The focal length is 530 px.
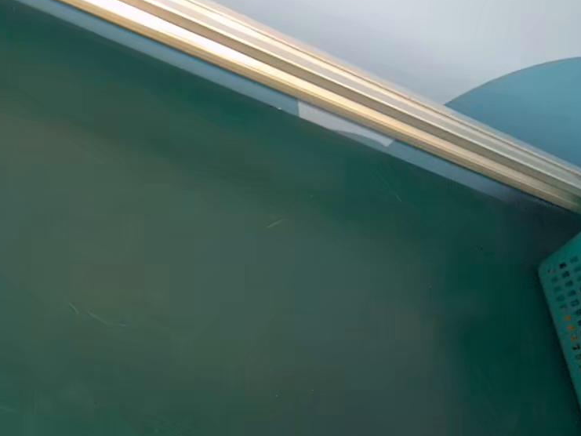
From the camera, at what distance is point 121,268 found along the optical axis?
0.377 meters

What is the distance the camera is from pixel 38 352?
1.022 feet

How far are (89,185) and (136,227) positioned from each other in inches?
1.88

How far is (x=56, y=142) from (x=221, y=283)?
0.561 feet

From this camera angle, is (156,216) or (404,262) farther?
(404,262)

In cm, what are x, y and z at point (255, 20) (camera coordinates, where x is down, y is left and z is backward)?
(-16.6, 3.5, -49.7)

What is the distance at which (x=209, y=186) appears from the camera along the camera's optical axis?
1.535ft

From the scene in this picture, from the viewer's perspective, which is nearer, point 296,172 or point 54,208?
point 54,208

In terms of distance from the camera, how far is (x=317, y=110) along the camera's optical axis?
0.589m

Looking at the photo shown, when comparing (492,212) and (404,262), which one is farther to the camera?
(492,212)

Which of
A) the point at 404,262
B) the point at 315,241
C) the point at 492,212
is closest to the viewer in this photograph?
the point at 315,241

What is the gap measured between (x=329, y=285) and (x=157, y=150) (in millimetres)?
193

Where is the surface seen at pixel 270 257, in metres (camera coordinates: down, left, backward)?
(0.033, 0.021, -0.480)

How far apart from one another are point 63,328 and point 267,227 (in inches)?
8.50

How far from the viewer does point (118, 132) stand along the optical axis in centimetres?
42.7

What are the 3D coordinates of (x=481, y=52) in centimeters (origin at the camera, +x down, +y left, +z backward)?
(-14.2, -16.3, -57.9)

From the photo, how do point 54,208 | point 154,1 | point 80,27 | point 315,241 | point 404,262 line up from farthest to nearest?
point 404,262 → point 315,241 → point 80,27 → point 154,1 → point 54,208

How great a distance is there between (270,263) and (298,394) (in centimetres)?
10.3

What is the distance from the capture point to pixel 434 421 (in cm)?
52.6

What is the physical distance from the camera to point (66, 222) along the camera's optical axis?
1.186 feet

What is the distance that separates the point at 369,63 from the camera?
566mm

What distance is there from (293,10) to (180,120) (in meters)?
0.132

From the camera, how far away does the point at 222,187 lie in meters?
0.477
